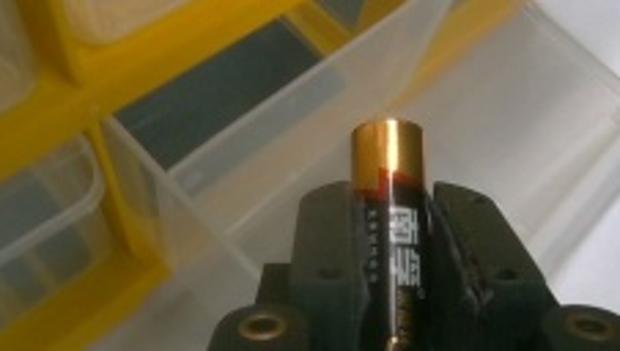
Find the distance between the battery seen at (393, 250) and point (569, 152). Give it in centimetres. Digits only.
22.7

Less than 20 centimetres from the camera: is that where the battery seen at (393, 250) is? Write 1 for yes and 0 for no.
1

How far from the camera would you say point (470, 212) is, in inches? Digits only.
3.2

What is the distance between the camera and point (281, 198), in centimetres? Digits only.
24.3

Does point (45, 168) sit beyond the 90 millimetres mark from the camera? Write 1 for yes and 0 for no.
1

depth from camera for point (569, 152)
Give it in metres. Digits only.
0.282

